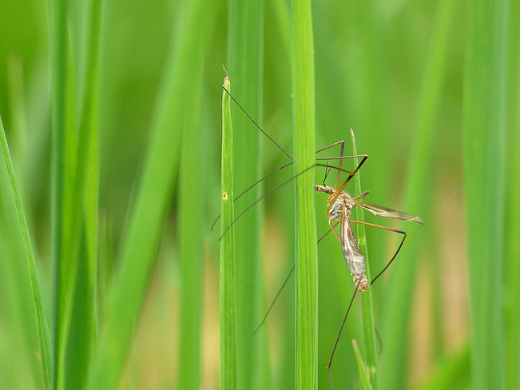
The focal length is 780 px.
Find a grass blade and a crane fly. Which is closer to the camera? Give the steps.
Grass blade: pixel (369, 293), depth ≈ 10.5 cm
Crane fly: pixel (334, 216), depth ≈ 14.0 cm
Compare the depths: 10.5 < 14.0
Closer to the camera: grass blade
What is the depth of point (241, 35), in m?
0.103
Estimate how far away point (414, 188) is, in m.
0.134
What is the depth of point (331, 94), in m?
0.147
